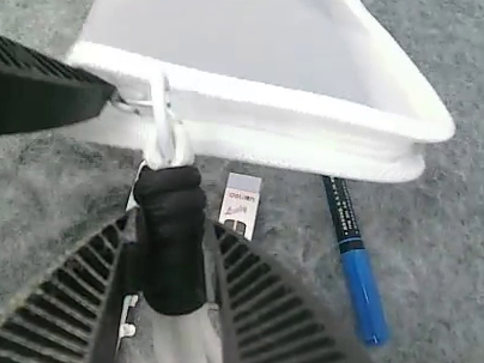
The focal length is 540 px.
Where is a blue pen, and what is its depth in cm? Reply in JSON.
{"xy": [356, 264], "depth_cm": 24.3}
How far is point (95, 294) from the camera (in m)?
0.099
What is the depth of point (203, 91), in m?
0.166
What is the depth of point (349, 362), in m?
0.084
